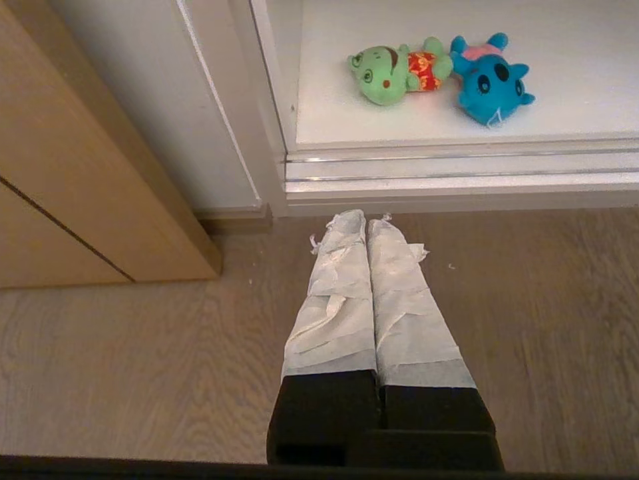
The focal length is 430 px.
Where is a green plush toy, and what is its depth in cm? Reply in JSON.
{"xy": [392, 72], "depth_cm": 77.5}
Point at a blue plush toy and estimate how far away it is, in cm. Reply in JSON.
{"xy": [493, 95], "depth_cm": 74.4}
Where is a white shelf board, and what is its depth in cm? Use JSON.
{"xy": [617, 82], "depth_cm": 83.1}
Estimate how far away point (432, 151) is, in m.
0.806
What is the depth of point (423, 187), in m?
0.779
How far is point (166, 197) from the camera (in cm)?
56.4
